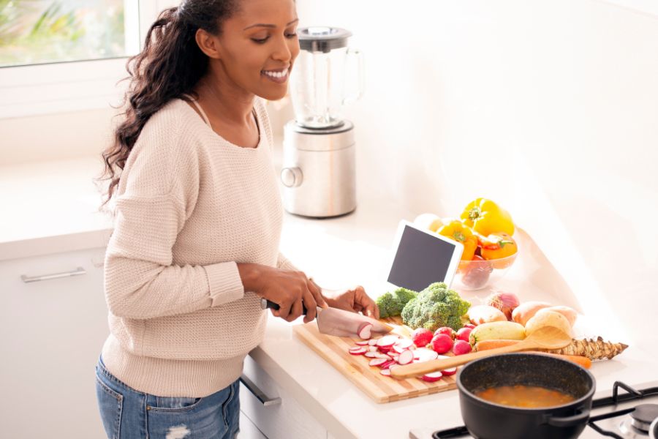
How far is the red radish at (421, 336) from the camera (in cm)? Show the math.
Endpoints: (412, 337), (432, 337)
True span ≈ 3.5 cm
Span in pixels = 432 − 412 = 20 px
Focal length ≈ 1490 px
Distance = focal length × true span ÷ span in pixels = 1490 × 3.5 ÷ 20 = 260.8 cm
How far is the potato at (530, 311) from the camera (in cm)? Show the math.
Endpoints: (511, 319), (551, 306)
True span ≈ 7.2 cm
Span in pixels = √((551 − 511)² + (319 − 306)²) = 42 px
Distance = focal length × true span ÷ span in pixels = 1490 × 7.2 ÷ 42 = 255.4 cm
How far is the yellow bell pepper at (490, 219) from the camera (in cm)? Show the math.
Endpoints: (469, 202), (512, 235)
True span ≈ 10.2 cm
Span in pixels = √((512 − 469)² + (235 − 202)²) = 54 px
Distance = focal length × true span ÷ span in pixels = 1490 × 10.2 ÷ 54 = 281.4 cm
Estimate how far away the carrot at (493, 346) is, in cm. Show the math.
Endpoints: (473, 347), (518, 340)
True span ≈ 7.5 cm
Span in pixels = √((518 − 473)² + (347 − 340)²) = 46 px
Distance = focal length × true span ÷ span in pixels = 1490 × 7.5 ÷ 46 = 242.9 cm
